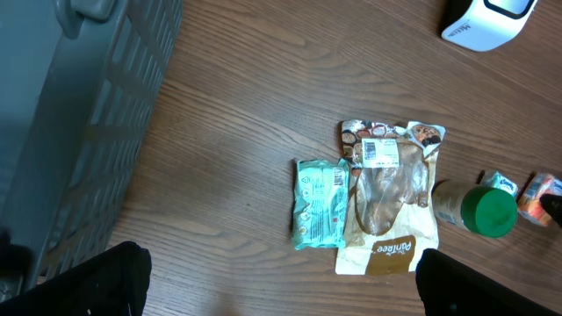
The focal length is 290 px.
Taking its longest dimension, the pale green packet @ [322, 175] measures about 114 millimetres.
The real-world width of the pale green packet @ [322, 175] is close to 69 millimetres.
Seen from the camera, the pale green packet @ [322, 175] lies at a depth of 381 millimetres.
